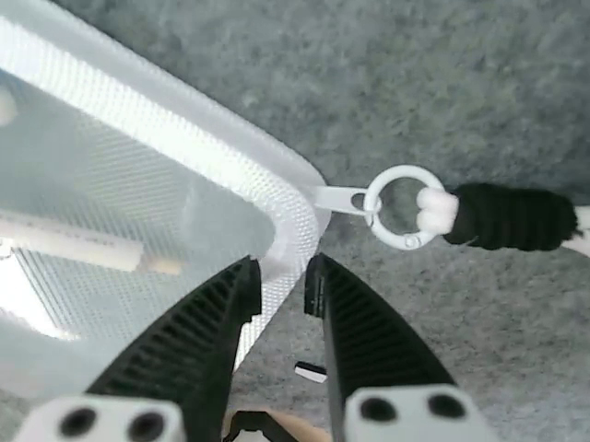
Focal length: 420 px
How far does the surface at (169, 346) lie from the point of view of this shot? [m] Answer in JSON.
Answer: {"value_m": 0.091}
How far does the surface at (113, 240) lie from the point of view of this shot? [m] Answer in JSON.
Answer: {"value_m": 0.134}
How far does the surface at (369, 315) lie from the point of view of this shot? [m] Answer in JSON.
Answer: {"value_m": 0.102}
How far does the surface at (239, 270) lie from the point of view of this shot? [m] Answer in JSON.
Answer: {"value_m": 0.121}
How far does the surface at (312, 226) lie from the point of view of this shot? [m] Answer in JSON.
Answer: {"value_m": 0.120}
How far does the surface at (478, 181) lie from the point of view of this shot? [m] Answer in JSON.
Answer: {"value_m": 0.116}
